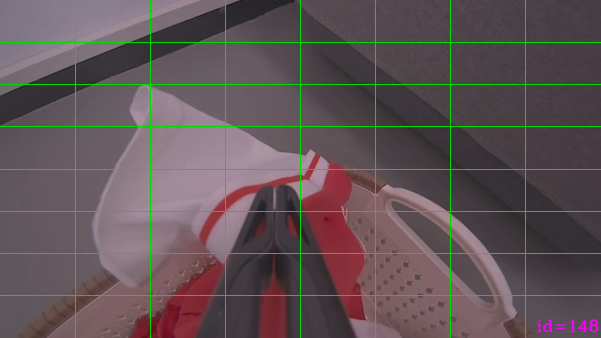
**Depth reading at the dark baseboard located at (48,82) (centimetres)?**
41 centimetres

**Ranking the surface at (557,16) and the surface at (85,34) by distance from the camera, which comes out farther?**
the surface at (85,34)

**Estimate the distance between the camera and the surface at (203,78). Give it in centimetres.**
48 centimetres

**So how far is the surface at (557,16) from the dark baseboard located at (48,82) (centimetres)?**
55 centimetres

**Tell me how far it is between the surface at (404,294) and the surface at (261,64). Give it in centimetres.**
39 centimetres

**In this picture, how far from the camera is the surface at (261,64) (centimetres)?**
51 centimetres

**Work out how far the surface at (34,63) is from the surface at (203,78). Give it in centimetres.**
22 centimetres

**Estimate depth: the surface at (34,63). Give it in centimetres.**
37 centimetres

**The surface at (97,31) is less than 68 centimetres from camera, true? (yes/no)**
yes

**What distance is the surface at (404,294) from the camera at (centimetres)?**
28 centimetres

